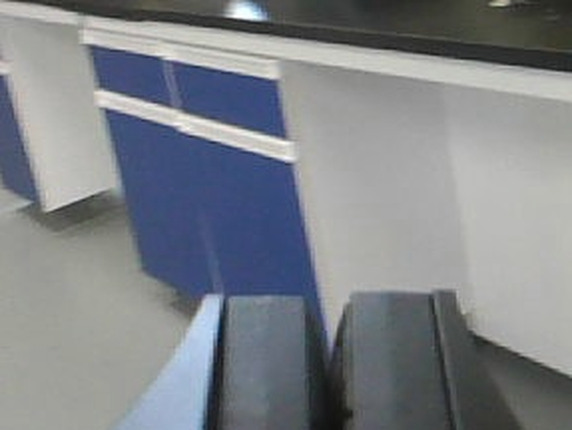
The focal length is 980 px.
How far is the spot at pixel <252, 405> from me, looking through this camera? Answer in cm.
10.0 cm
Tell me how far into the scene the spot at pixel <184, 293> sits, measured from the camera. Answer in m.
2.257 m
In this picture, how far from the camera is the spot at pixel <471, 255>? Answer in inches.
74.5 in
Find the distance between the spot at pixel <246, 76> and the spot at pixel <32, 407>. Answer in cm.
86.3 cm
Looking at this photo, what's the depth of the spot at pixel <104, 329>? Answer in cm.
234.3 cm
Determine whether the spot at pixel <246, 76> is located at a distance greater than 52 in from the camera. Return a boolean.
true
